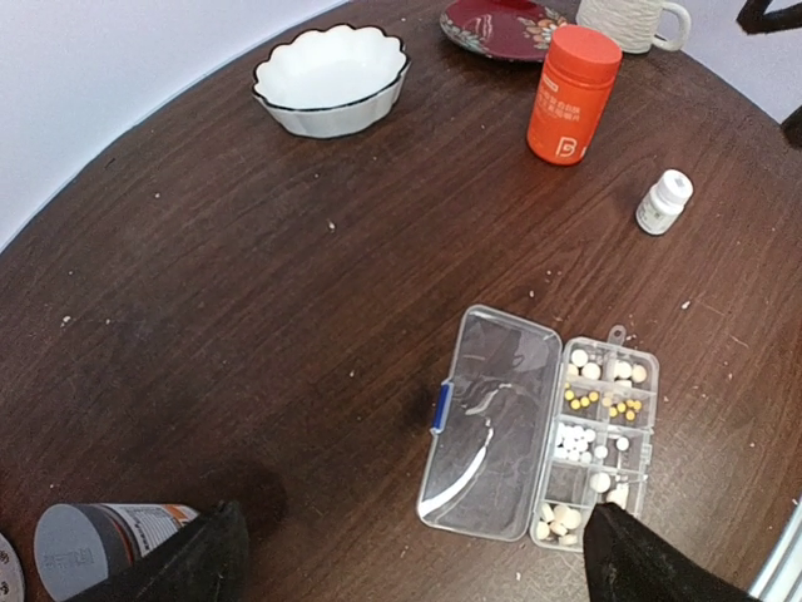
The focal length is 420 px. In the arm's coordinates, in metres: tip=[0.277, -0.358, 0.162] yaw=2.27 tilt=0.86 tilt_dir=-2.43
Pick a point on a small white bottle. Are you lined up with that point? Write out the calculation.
Small white bottle: pixel (667, 197)
Going straight down, the gripper lands at: (422, 512)
Offset right in the image ~ 0.180 m
Offset up in the image ~ 0.195 m
Image right, in the arm's axes = (cos(yaw), sin(yaw)) = (cos(2.27), sin(2.27)) = (-0.644, 0.765)
Image up, in the arm's axes = (-sin(yaw), cos(yaw)) = (-0.765, -0.644)
Move = offset right * image right + offset up * image up = 0.180 * (-0.644, 0.765) + 0.195 * (-0.765, -0.644) = (-0.265, 0.012) m
New position = tip + move = (0.277, -0.358) + (-0.265, 0.012) = (0.012, -0.346) m
Length of the move = sqrt((-0.265)**2 + 0.012**2) = 0.265 m
Lined up (within 0.02 m)? 0.265 >= 0.02, so no
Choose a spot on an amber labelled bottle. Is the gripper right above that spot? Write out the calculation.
Amber labelled bottle: pixel (583, 59)
Going straight down, the gripper lands at: (422, 512)
Offset right in the image ~ 0.109 m
Offset up in the image ~ 0.255 m
Image right, in the arm's axes = (cos(yaw), sin(yaw)) = (cos(2.27), sin(2.27)) = (-0.644, 0.765)
Image up, in the arm's axes = (-sin(yaw), cos(yaw)) = (-0.765, -0.644)
Move = offset right * image right + offset up * image up = 0.109 * (-0.644, 0.765) + 0.255 * (-0.765, -0.644) = (-0.265, -0.081) m
New position = tip + move = (0.277, -0.358) + (-0.265, -0.081) = (0.012, -0.439) m
Length of the move = sqrt((-0.265)**2 + (-0.081)**2) = 0.277 m
Lined up (within 0.02 m)? 0.277 >= 0.02, so no
